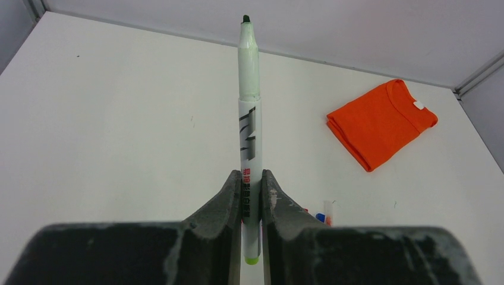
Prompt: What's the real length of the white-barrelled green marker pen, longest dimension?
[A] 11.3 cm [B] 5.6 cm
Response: [A]

